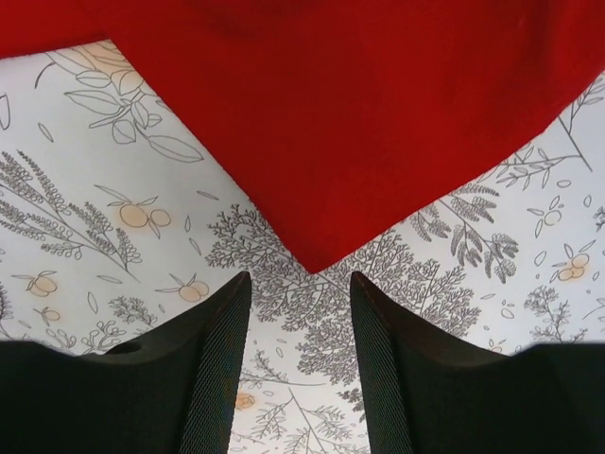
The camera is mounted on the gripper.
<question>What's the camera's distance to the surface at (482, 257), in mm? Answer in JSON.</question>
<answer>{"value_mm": 182}</answer>
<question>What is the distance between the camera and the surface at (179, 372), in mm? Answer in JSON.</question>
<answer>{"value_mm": 64}</answer>
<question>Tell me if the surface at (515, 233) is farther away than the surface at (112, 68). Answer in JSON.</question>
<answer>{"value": true}</answer>
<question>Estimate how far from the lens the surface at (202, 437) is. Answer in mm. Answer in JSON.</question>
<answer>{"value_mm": 78}</answer>
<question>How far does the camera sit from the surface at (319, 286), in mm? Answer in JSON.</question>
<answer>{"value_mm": 184}</answer>
